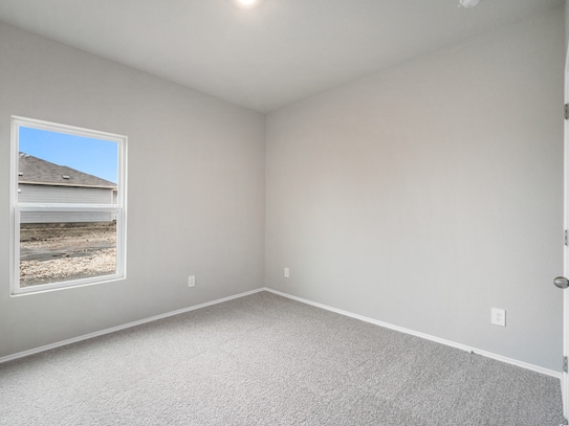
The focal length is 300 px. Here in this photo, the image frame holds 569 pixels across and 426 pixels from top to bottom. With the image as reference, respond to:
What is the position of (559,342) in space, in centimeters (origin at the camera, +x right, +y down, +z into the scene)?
(192, 91, 220)

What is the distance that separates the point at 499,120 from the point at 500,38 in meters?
0.64

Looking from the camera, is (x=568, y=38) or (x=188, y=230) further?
(x=188, y=230)

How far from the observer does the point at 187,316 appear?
3215 millimetres

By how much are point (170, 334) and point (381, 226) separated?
234 centimetres

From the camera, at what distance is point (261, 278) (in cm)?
430

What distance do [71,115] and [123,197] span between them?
84cm

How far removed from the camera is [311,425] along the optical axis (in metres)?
1.64

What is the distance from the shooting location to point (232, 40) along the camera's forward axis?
250 cm

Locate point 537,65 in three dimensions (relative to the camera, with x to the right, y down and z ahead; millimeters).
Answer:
(1822, -1072, 2255)

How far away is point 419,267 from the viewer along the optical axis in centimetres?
285

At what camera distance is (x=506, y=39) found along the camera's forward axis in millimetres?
2373

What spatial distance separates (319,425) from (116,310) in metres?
2.19

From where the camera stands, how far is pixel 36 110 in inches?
91.0

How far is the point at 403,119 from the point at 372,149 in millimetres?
402

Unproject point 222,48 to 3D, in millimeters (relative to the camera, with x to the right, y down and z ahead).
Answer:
(-560, -1473, 2622)

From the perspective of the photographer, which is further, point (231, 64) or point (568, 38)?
point (231, 64)

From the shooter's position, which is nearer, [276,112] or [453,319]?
[453,319]

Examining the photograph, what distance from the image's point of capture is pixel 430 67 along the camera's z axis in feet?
9.03

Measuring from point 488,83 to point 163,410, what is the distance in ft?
10.8

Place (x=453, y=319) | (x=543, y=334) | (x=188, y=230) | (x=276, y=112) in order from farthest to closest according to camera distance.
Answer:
(x=276, y=112)
(x=188, y=230)
(x=453, y=319)
(x=543, y=334)

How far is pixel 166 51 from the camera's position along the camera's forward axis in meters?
2.64

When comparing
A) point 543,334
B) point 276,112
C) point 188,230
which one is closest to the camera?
point 543,334
